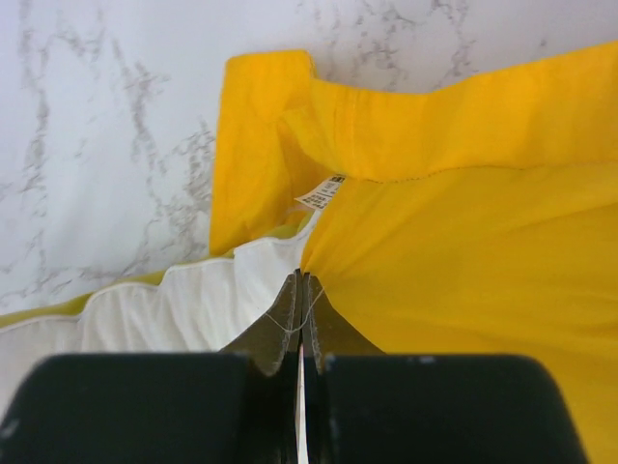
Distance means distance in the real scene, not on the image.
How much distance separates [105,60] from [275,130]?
0.166 meters

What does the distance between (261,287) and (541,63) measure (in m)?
0.222

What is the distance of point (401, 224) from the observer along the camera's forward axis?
25.0 centimetres

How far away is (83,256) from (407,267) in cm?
27.5

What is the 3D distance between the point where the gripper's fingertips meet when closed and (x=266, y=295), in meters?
0.091

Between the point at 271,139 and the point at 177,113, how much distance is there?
88 mm

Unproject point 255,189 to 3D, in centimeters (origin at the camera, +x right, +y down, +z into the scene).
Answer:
(-3.8, -3.2, 27.9)

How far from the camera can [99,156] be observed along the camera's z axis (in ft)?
1.049

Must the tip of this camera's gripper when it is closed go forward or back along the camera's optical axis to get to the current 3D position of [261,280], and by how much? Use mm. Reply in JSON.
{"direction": "forward", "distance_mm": 90}

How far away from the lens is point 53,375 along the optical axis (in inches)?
1.30

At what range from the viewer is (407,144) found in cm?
25.4

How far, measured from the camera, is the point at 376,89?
272 mm

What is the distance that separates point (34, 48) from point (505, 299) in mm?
424

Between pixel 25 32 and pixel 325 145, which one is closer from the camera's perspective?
pixel 325 145

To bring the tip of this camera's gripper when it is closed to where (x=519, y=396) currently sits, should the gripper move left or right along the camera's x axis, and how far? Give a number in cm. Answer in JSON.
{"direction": "right", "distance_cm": 2.0}

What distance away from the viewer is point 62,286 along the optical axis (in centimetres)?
33.5

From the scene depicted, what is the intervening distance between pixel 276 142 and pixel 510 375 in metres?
0.258

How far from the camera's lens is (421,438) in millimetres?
30

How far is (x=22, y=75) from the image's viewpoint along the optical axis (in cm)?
32.9

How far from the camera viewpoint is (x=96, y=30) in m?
0.313

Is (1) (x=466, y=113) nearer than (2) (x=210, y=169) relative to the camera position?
Yes

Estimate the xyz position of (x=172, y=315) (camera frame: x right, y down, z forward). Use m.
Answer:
(-0.092, 0.056, 0.256)

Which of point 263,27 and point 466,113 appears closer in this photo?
point 466,113

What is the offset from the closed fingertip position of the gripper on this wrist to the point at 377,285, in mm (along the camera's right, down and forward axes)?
(48, 14, 99)

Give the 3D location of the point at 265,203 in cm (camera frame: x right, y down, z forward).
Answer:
(-3.1, -2.1, 27.5)
